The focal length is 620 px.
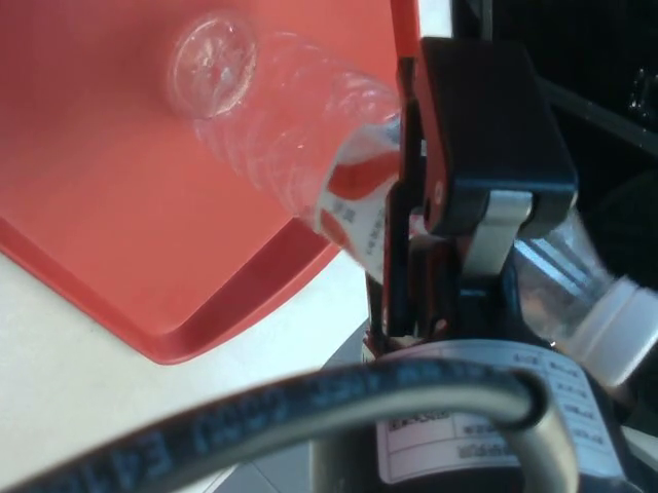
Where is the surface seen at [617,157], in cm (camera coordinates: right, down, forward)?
(74.6, -26.1, 164.8)

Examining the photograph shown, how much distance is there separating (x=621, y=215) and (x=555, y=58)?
48.4 cm

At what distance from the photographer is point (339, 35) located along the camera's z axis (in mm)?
363

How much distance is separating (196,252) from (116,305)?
0.182 ft

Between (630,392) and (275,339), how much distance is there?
1.141 meters

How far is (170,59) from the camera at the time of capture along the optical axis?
288 millimetres

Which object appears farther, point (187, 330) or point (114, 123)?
point (187, 330)

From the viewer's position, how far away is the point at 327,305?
559 mm

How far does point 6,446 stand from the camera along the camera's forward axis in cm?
35.5

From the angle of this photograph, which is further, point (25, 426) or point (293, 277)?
point (293, 277)

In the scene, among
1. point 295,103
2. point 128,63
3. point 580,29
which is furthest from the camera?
point 580,29

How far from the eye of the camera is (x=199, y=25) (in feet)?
0.933

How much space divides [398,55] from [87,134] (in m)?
0.219

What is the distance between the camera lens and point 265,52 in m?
0.268

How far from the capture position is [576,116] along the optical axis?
1698mm

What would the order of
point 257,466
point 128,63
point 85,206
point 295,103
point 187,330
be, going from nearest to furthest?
point 295,103 < point 128,63 < point 85,206 < point 187,330 < point 257,466

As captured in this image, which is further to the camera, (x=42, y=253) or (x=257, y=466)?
(x=257, y=466)

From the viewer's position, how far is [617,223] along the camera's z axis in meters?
1.466

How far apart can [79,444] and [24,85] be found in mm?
249

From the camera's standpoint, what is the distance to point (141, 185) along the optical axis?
318 millimetres

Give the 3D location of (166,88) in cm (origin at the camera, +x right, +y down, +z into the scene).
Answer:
(-7.8, -7.9, 29.5)

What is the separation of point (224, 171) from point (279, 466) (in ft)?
3.019

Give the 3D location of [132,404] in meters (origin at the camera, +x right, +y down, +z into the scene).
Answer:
(-0.134, 0.099, 0.422)
